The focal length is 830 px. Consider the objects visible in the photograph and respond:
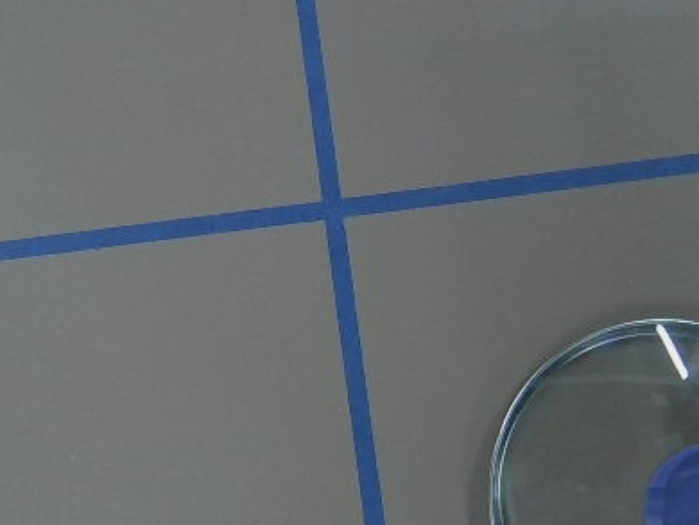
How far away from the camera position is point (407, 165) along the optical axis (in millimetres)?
441

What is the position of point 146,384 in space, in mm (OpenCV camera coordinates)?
(-105, 63, 422)

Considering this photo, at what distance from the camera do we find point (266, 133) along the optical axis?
0.44 metres

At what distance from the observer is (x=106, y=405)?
1.378 feet

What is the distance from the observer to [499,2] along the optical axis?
453 millimetres

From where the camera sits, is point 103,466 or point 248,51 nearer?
point 103,466

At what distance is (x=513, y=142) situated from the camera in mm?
445

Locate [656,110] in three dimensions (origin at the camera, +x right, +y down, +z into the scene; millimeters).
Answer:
(161, -80, 450)

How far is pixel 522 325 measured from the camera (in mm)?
435

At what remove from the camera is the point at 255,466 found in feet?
1.38

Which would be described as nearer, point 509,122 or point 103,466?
point 103,466

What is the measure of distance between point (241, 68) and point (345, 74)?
0.06m

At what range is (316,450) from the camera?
423 mm

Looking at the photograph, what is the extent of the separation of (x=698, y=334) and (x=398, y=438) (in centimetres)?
16.0

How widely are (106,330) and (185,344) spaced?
0.137 feet

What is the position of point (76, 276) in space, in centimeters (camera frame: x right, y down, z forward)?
(-14.3, 0.7, 42.6)

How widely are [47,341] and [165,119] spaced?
13.2 centimetres

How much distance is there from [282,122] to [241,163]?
3.1cm

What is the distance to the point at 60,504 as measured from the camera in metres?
0.41

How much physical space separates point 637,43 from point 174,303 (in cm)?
28.0
